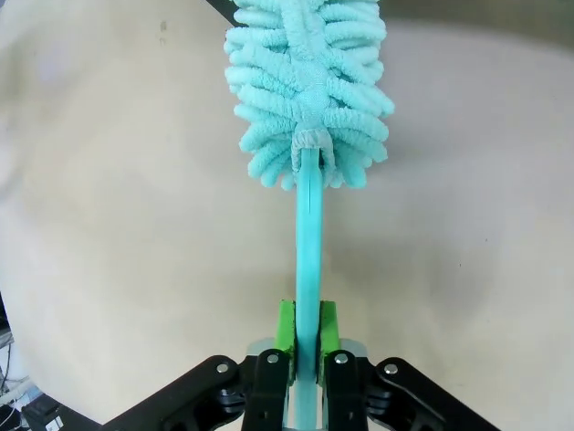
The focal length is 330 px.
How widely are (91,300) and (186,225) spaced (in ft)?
0.476

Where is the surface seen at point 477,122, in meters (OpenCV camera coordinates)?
(0.122, -0.060, 0.181)

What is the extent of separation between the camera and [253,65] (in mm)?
127

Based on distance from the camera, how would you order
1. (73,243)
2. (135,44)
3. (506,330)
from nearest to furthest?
(506,330), (135,44), (73,243)

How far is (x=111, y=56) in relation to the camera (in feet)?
0.764

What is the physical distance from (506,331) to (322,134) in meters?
0.201

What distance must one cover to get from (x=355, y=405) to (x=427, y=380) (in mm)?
28

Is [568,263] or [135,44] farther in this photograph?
[135,44]

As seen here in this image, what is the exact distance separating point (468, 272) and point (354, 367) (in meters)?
0.141

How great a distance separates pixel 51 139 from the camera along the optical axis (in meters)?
0.262

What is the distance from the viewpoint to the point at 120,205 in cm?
25.0

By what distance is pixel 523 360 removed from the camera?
192 mm

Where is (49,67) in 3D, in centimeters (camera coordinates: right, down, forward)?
(-24.4, -15.5, 25.2)

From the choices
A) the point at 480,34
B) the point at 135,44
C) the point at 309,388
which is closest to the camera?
the point at 309,388

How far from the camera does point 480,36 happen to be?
0.171 meters

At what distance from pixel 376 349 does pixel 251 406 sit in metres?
0.162

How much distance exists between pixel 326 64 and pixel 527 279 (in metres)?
0.197

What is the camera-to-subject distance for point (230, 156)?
0.728ft

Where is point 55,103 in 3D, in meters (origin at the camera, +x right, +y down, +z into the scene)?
(-0.228, -0.112, 0.255)

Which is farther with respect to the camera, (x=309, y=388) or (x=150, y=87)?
(x=150, y=87)

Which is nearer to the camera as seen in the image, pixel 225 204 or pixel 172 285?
pixel 225 204

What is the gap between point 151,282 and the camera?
0.834ft

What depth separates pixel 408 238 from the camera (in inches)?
7.99
